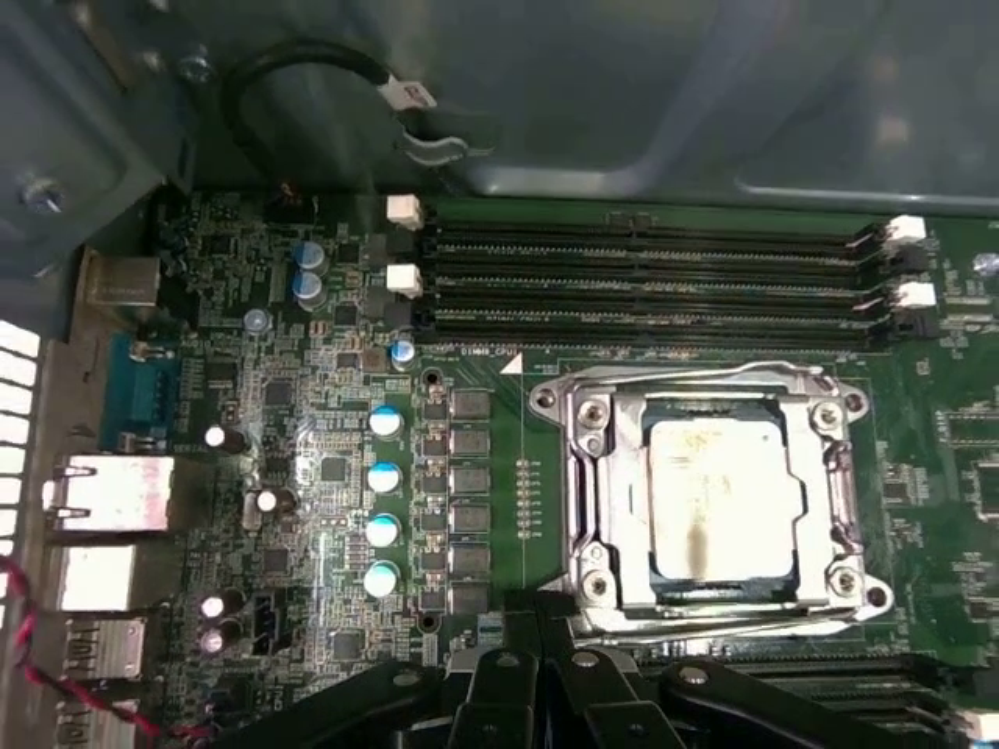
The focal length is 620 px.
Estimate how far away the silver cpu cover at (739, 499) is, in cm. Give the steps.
True span ≈ 8.4 cm
Edges: (565, 506), (855, 495)
Apparent span = sqrt((855 - 565)^2 + (506 - 495)^2) = 290 px
Depth = focal length * true span / apparent span = 620 * 8.4 / 290 = 18.0 cm
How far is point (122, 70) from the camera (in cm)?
11.1
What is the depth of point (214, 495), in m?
0.166
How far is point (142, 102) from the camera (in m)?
0.121
